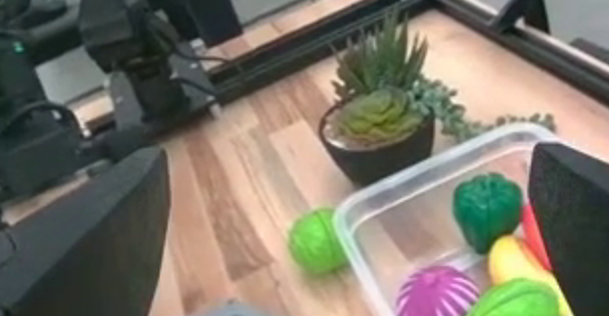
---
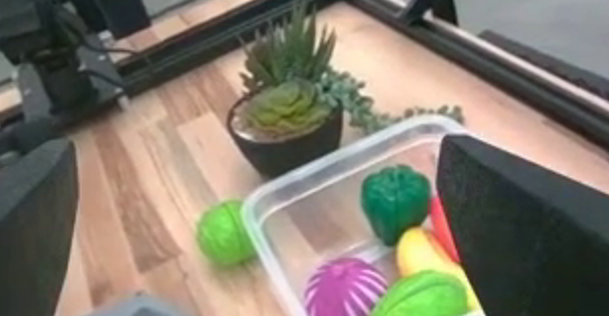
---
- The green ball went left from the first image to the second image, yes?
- Yes.
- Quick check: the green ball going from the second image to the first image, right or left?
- Right.
